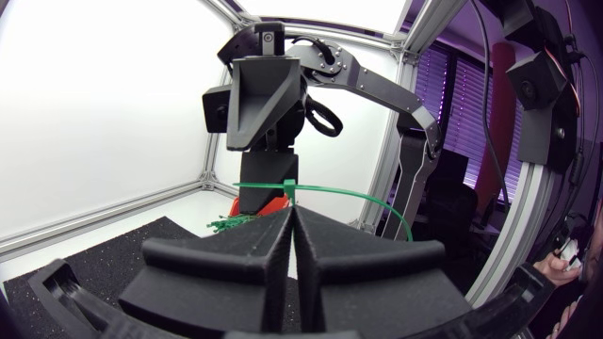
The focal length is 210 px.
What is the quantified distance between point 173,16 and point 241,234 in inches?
28.56

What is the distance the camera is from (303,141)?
0.837 metres

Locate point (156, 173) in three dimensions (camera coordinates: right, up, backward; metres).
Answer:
(-0.484, -0.072, -0.650)

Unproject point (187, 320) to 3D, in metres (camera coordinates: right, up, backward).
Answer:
(-0.017, -0.027, -0.024)

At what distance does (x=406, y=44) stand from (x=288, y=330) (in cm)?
88.2

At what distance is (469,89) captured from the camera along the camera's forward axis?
193.5 centimetres

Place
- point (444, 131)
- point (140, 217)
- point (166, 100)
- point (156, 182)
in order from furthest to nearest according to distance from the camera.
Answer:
point (444, 131)
point (156, 182)
point (166, 100)
point (140, 217)

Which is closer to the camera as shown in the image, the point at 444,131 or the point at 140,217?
the point at 140,217

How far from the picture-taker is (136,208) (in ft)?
1.744

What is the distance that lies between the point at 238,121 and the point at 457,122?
2818 mm

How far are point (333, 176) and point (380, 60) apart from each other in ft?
1.642

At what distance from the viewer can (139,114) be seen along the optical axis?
51.9 cm

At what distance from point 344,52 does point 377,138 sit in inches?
23.04

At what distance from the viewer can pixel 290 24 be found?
0.785 m

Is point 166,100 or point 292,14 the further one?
point 292,14

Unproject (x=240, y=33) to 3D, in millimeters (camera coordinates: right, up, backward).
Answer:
(-60, 138, -213)

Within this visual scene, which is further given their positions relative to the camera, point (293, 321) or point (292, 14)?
point (292, 14)

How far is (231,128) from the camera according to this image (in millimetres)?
130

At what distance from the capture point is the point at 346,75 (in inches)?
10.06

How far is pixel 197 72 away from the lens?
0.712 metres

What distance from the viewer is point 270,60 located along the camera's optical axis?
0.148 metres

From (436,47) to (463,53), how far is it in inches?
15.15

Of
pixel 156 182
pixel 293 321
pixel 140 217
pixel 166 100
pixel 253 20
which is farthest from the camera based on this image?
pixel 253 20
